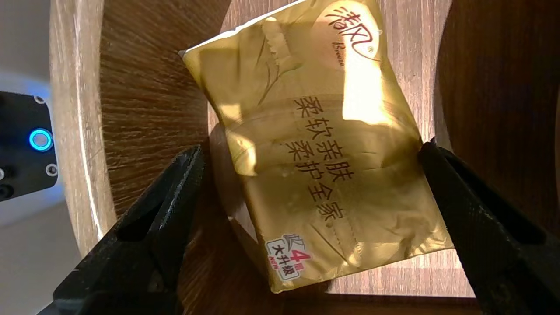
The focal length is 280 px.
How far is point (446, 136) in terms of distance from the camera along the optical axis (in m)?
0.18

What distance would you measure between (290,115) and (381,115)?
0.04 m

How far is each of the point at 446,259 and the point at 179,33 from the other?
218 mm

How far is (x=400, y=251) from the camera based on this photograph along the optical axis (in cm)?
12.9

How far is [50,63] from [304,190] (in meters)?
0.11

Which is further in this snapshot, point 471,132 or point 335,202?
point 471,132

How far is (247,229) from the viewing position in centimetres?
20.9

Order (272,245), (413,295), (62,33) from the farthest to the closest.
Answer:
(413,295)
(272,245)
(62,33)

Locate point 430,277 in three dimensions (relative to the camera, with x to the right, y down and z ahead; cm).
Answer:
(10.2, 8.4, 19.4)

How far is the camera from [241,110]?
0.13m

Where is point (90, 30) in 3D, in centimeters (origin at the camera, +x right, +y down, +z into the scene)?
(-6.9, -4.5, 10.0)

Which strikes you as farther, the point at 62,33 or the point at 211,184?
the point at 211,184

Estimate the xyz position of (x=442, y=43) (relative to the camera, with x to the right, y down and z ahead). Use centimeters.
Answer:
(9.9, -7.0, 17.4)

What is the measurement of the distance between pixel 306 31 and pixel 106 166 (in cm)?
10.0

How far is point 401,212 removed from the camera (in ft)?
0.41

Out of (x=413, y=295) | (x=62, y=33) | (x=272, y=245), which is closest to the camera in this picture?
(x=62, y=33)

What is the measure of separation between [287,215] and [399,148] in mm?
59

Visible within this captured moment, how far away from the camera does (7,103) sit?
0.20 m

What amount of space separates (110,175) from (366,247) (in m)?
0.11

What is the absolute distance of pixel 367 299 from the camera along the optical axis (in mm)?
201

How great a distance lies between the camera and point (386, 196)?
0.13 meters

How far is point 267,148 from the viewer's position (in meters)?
0.13
